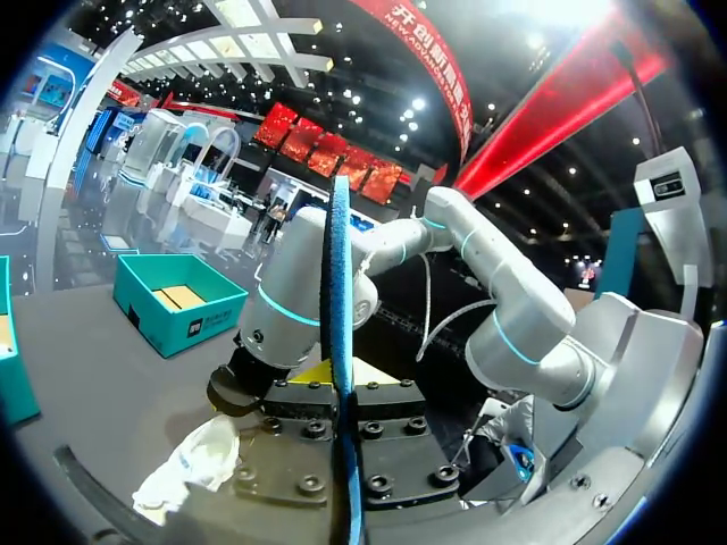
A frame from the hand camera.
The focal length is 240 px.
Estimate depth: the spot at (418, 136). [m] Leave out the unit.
5.252
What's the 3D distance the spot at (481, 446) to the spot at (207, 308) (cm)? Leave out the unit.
155.7
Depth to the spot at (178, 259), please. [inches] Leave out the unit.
27.7
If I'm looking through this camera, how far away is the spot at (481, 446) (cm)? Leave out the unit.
100.5
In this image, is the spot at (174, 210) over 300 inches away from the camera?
Nope.
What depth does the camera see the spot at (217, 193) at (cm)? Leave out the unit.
426.5
